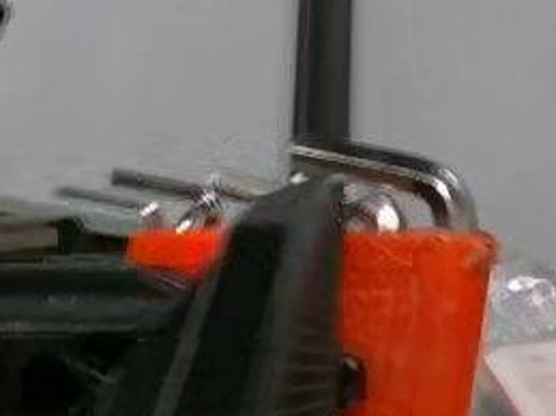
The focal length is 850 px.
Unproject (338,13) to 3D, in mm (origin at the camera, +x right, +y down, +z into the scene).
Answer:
(61, -194, 836)

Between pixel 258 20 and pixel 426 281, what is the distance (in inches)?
31.55

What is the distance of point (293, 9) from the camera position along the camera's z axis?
863 millimetres

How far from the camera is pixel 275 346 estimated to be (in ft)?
0.219

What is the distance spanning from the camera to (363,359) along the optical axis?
0.102 m

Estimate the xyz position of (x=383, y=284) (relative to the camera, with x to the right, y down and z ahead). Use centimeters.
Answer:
(1.3, 0.9, 10.0)

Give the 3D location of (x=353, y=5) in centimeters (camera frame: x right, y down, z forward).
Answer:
(7.6, -20.3, 83.6)

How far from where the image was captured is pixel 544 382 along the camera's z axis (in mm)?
446

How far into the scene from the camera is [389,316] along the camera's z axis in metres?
0.100

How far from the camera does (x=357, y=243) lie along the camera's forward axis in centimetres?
10.2

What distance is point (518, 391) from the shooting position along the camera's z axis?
1.483ft

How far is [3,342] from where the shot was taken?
10.0cm

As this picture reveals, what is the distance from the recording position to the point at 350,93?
840 mm
